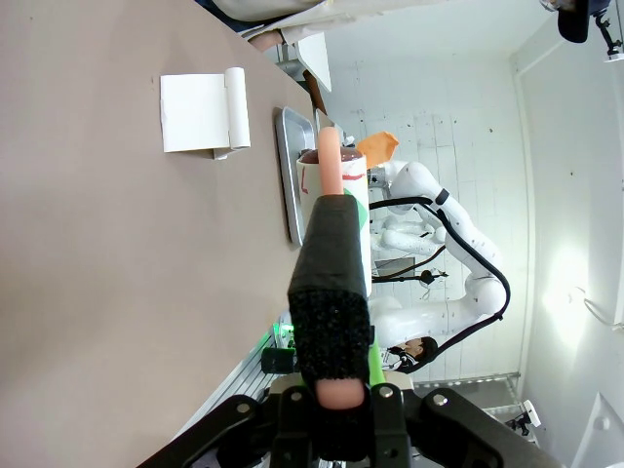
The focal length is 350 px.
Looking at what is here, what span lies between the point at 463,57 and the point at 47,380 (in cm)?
416.6

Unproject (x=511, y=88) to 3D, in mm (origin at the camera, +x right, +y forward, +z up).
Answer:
(2186, 3216, 1655)

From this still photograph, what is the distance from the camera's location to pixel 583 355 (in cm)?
218.3

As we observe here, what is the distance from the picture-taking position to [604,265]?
1946 millimetres

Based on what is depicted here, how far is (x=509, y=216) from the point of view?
3470mm

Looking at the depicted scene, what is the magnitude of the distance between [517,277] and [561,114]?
6.212 feet

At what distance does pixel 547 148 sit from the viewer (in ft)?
9.127

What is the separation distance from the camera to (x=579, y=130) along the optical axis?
2136 mm

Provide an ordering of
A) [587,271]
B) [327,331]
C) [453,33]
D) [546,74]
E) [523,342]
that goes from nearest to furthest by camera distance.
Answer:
[327,331], [587,271], [546,74], [453,33], [523,342]

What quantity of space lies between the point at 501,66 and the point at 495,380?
374.4cm

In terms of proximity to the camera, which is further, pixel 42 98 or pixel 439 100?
pixel 439 100

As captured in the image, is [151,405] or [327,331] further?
[151,405]

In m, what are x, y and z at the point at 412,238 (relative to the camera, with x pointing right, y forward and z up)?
(0.650, 2.222, 0.005)

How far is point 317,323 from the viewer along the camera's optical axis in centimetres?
8.9

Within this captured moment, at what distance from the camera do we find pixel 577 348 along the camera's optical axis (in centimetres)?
230.1

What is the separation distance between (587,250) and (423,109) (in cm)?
220.7

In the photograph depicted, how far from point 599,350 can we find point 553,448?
1.284 metres

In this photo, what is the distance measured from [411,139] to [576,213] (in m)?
1.892

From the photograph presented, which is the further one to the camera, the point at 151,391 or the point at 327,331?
the point at 151,391

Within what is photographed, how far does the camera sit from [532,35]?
2.535m

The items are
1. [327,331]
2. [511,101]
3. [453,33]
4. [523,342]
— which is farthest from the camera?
[523,342]

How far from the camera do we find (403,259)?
2.664 meters

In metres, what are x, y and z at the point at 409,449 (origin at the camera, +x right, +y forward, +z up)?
(0.024, 0.074, -0.052)
